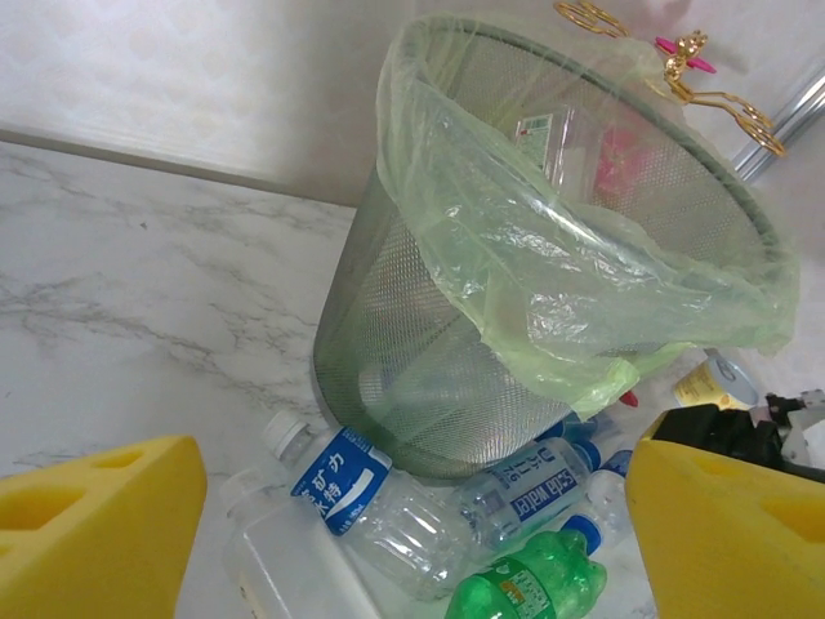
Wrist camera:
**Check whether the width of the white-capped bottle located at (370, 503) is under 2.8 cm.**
No

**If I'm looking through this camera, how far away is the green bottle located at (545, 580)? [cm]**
34.4 cm

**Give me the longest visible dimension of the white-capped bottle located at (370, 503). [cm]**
16.7 cm

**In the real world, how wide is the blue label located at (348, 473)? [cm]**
4.5 cm

